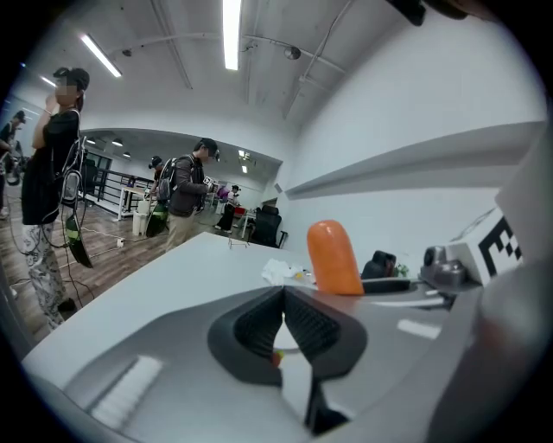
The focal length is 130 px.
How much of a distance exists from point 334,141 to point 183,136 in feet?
9.68

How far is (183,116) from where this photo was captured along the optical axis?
194.3 centimetres

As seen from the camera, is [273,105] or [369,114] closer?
[369,114]

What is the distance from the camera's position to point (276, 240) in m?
2.44

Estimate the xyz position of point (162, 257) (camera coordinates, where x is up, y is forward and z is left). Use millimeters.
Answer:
(-124, 353, 400)

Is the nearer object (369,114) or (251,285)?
(251,285)

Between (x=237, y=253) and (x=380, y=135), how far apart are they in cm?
105.2

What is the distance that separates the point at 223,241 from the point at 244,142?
2.37 metres

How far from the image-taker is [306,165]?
168.0 cm

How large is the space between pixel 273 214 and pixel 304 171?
1.01 m

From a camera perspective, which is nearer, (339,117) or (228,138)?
(339,117)

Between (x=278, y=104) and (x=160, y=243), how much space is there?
348.8 centimetres

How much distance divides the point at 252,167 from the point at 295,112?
2.75 m

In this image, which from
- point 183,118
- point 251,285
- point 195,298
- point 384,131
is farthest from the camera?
point 183,118

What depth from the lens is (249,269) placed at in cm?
50.1

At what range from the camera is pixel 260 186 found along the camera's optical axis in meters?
4.81

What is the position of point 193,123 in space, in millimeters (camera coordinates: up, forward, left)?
(2023, 2032, 1740)

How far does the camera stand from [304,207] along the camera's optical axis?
70.22 inches

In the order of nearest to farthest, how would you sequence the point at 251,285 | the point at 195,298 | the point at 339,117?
1. the point at 195,298
2. the point at 251,285
3. the point at 339,117

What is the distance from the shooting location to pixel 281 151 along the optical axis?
252.6 centimetres

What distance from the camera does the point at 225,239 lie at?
79.6 centimetres

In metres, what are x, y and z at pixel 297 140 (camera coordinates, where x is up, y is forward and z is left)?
(1.760, 2.562, -0.417)

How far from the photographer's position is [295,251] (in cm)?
168.7
